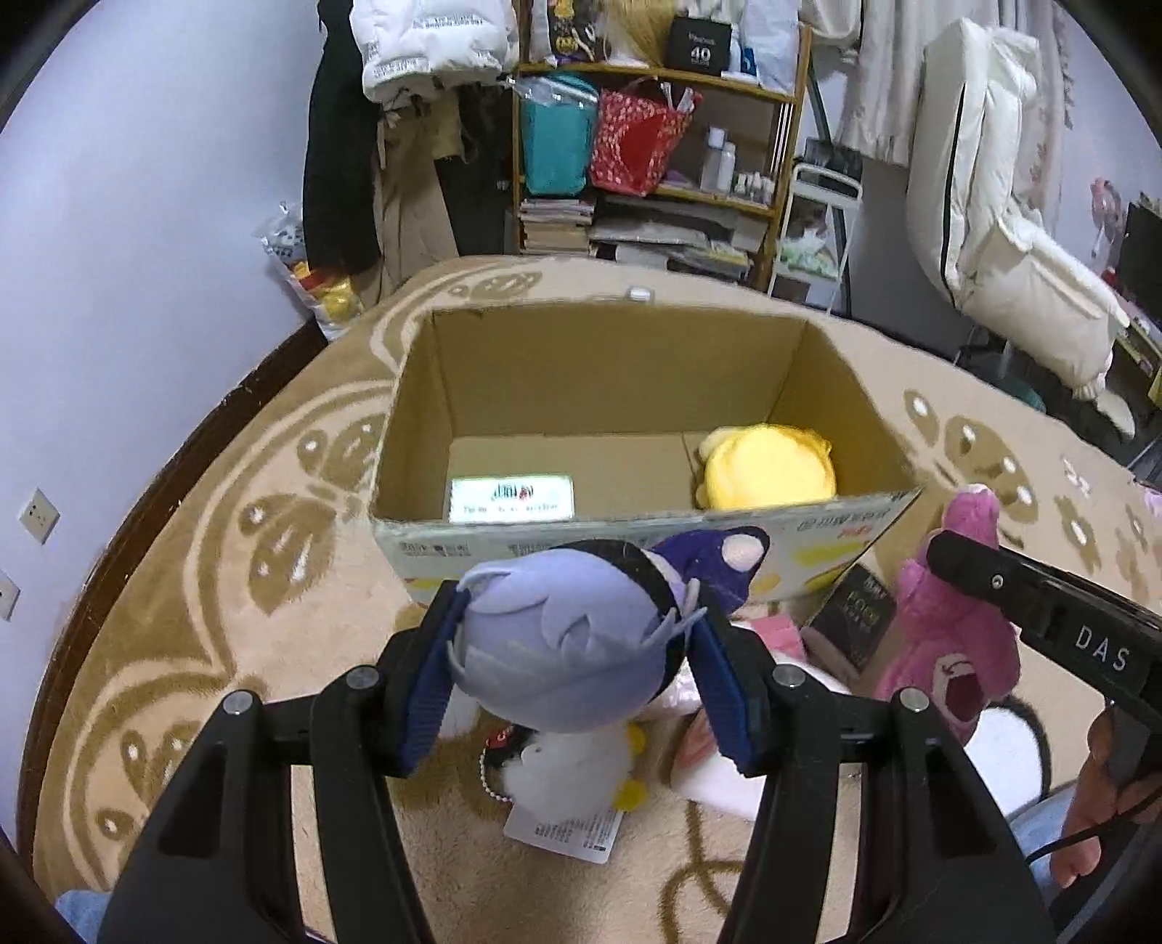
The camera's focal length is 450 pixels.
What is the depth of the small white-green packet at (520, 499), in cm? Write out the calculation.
Actual size ≈ 5.8 cm
Opposite edges: (448, 502), (574, 497)
Size in the image = √((574 - 448)² + (502 - 497)²) = 126 px
Depth = focal length · actual size / size in the image = 450 · 5.8 / 126 = 20.7 cm
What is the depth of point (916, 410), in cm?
40.9
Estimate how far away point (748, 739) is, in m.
0.063
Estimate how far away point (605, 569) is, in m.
0.104
